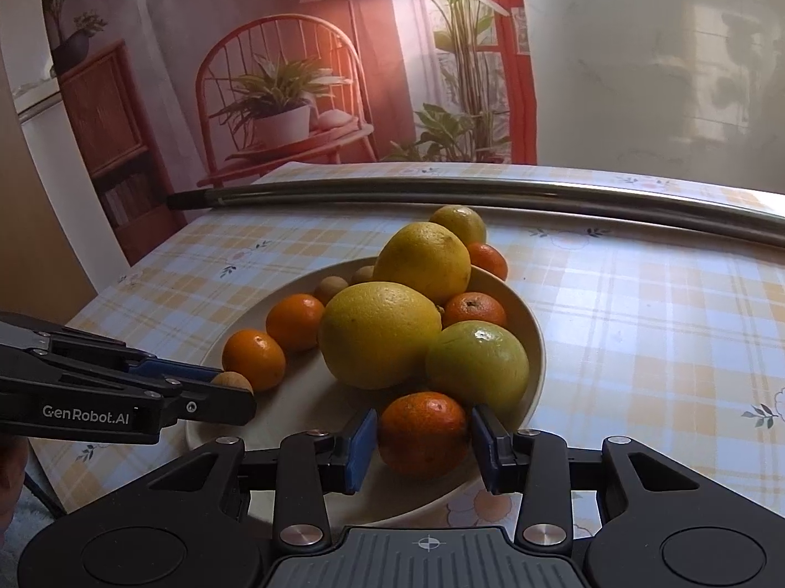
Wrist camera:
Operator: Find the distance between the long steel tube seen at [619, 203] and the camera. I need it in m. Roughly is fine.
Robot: 0.32
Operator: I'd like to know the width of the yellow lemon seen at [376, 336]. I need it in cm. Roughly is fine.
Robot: 5
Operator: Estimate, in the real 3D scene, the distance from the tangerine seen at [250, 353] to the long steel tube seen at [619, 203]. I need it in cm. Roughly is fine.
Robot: 31
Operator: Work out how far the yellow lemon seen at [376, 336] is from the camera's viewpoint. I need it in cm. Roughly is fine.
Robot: 19
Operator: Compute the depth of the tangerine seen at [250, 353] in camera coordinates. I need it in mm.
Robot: 217
